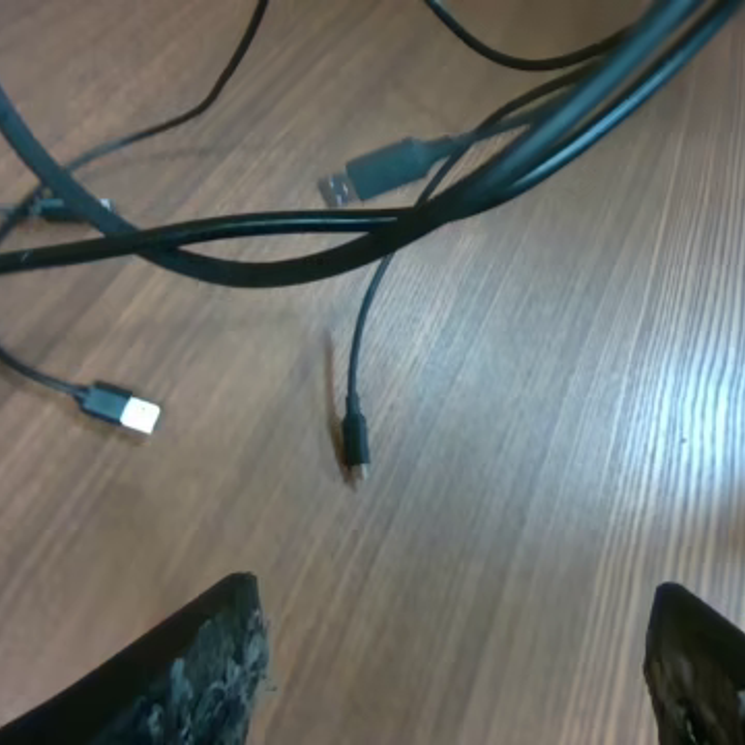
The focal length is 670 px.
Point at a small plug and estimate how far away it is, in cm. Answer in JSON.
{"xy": [106, 402], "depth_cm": 28.5}
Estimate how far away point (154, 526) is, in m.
0.28
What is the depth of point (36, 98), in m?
0.34
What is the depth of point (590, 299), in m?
0.44
